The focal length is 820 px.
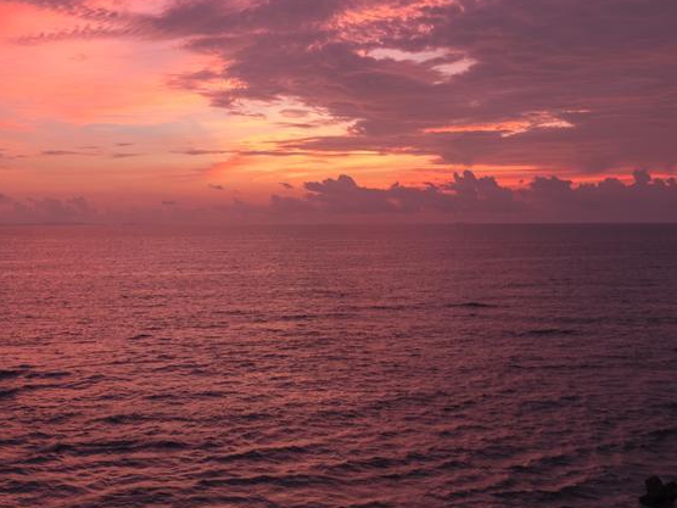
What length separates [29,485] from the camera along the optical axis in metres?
36.9

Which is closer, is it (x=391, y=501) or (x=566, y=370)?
(x=391, y=501)

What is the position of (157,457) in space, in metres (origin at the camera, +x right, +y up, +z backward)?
(-9.49, -10.60, -41.97)

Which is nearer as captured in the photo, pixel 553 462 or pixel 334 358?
pixel 553 462

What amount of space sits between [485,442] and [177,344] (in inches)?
1595

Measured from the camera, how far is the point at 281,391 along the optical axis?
58.1 meters

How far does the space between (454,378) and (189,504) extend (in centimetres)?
3140

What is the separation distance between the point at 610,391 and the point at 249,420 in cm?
2485

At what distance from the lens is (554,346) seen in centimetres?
7658

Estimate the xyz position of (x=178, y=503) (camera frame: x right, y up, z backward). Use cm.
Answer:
(-705, -1087, -3527)

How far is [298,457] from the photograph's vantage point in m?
42.5

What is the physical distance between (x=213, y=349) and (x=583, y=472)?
42123mm

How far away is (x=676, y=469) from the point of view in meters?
41.5

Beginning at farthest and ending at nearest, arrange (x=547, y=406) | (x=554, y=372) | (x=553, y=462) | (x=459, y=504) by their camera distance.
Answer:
(x=554, y=372), (x=547, y=406), (x=553, y=462), (x=459, y=504)

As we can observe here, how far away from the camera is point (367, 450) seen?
4403 centimetres

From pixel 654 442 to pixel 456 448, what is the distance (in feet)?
34.4

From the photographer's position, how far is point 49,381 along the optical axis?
60.2 metres

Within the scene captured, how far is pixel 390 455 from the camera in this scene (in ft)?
142

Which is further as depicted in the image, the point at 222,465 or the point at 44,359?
the point at 44,359

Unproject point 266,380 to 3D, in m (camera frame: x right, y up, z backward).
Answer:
(-5.65, -9.57, -61.77)

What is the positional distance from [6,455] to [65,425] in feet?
21.6

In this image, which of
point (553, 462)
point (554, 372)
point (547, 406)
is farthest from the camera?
point (554, 372)

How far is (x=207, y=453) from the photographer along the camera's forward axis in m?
42.8
